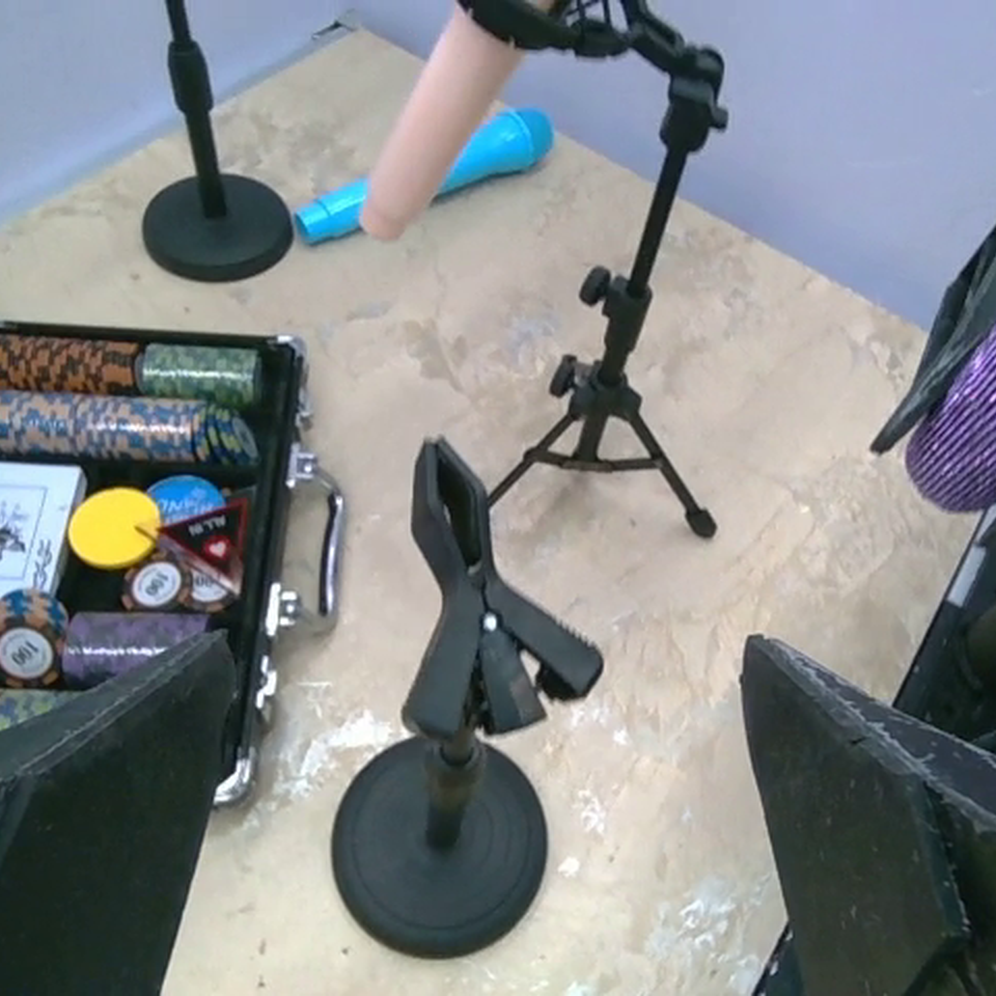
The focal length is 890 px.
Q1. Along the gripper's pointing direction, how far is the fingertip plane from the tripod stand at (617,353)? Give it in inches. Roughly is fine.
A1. The forward offset of the tripod stand at (617,353) from the gripper's fingertips along the gripper's axis is 12 inches.

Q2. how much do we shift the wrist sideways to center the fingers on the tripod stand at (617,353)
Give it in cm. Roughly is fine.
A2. Taken left-right from the claw, the tripod stand at (617,353) is located 5 centimeters right.

